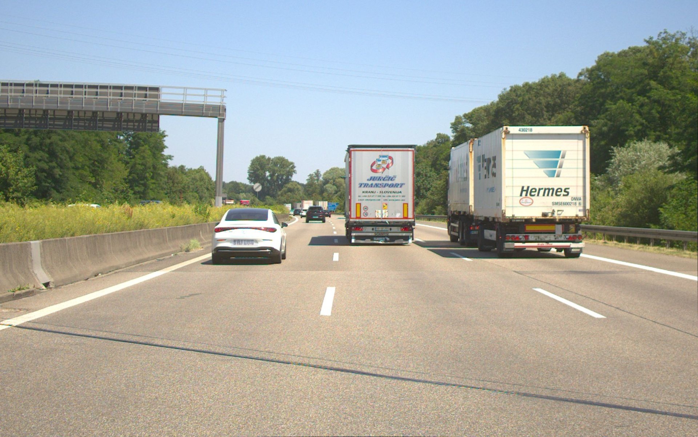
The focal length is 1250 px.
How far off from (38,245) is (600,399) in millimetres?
14430

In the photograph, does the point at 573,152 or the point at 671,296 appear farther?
the point at 573,152

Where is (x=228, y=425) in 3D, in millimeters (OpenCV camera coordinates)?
(-802, 1423, 8454)

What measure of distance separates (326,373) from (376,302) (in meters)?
7.81

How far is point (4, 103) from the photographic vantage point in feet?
246

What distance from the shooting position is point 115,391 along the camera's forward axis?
10.0m

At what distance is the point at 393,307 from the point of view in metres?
18.2

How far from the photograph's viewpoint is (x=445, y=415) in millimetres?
8995

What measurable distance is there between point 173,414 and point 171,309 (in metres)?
8.72

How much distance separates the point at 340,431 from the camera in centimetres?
831

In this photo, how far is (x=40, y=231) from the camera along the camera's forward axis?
23.3 metres

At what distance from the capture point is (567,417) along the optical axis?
8.89 meters

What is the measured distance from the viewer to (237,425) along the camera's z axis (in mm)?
8380

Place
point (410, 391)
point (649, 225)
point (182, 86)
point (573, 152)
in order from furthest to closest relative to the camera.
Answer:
1. point (182, 86)
2. point (649, 225)
3. point (573, 152)
4. point (410, 391)

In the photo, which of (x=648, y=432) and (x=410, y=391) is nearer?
(x=648, y=432)

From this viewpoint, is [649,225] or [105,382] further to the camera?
[649,225]

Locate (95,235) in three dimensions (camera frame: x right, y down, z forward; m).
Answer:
(-5.51, 0.47, 27.35)

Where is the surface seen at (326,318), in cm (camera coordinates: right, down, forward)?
(-26, 136, 1632)

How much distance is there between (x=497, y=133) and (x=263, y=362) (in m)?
28.6

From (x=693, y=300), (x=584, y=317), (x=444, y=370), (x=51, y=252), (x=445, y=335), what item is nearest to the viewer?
(x=444, y=370)

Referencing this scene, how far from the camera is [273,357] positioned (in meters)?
12.2

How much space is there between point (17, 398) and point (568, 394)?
4.35 m

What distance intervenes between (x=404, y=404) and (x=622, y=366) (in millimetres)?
3245
